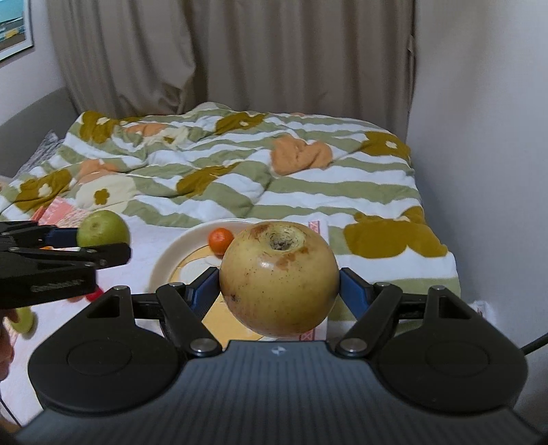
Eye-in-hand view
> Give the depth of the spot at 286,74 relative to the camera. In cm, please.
119.7
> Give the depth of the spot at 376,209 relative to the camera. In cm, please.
67.0
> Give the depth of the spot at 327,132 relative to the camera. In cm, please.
101.9
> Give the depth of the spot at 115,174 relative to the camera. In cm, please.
83.0
